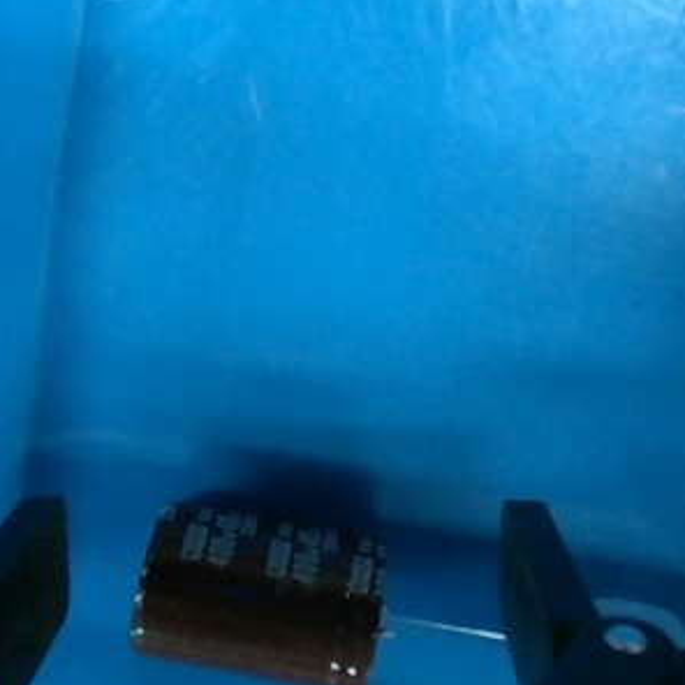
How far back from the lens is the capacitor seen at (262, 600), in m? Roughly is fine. About 0.17 m.
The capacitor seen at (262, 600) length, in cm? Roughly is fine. About 5 cm.
